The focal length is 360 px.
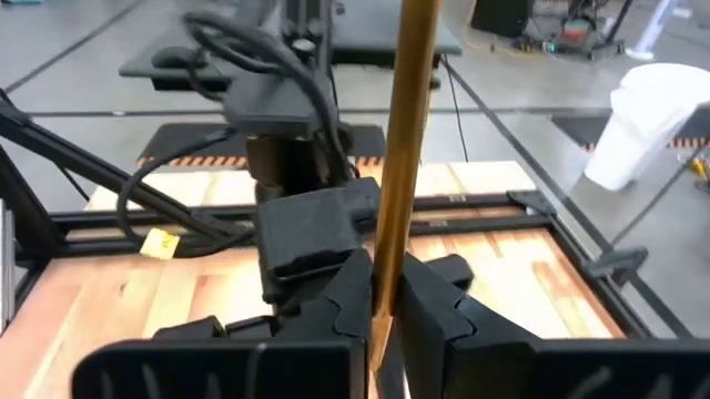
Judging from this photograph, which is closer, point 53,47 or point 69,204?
point 69,204

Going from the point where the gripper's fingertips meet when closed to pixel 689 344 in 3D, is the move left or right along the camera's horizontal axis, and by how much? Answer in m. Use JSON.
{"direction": "right", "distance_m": 0.023}

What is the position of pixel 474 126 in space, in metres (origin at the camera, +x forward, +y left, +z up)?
(2.518, -0.847, 0.519)

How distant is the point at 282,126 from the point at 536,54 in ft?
14.14

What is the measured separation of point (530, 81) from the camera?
10.460 ft

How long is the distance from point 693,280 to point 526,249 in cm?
162.4

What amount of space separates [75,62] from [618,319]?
12.708 ft

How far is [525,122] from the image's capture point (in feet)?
8.55

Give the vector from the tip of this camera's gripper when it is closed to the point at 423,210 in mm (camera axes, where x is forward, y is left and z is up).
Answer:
(461, -100, 4)

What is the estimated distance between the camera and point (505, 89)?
3039 mm

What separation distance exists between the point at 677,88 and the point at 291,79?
2.19m

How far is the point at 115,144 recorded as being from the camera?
6.952 ft

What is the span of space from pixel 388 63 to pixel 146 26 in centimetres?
398.7

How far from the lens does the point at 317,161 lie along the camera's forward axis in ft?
0.74

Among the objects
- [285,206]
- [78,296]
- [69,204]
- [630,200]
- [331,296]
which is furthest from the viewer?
[630,200]

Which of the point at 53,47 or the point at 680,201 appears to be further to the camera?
the point at 53,47

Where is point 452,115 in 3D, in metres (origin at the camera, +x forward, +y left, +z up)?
(2.626, -0.721, 0.622)

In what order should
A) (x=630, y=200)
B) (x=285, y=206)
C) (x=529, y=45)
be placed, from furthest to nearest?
(x=529, y=45)
(x=630, y=200)
(x=285, y=206)

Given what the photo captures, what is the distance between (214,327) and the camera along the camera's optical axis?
0.19 metres

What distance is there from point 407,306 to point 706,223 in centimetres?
254.5

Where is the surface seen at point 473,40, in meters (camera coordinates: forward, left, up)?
(3.998, -1.338, 1.792)

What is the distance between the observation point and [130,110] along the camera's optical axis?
2.42 m

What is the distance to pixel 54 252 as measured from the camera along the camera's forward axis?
472 mm

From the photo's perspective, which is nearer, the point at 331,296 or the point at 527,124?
the point at 331,296

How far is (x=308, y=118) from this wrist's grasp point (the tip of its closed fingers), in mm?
114

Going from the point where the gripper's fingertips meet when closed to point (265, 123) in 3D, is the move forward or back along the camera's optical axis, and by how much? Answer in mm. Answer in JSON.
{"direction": "forward", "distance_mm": 85}

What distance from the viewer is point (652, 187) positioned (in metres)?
2.08
